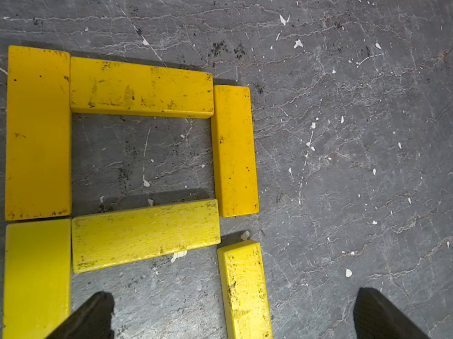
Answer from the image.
To point straight at the yellow building block at pixel (37, 160), the robot's hand shifts in its camera picture up.
With respect to the fingers, the yellow building block at pixel (37, 160) is located on the left.
The photo places the yellow building block at pixel (37, 160) at a depth of 15.6 cm.
In the left-right direction, the crosswise yellow block at pixel (119, 238) is displaced from the claw by 6.9 cm left.
Along the camera's viewing axis, the crosswise yellow block at pixel (119, 238) is 16.9 cm out.
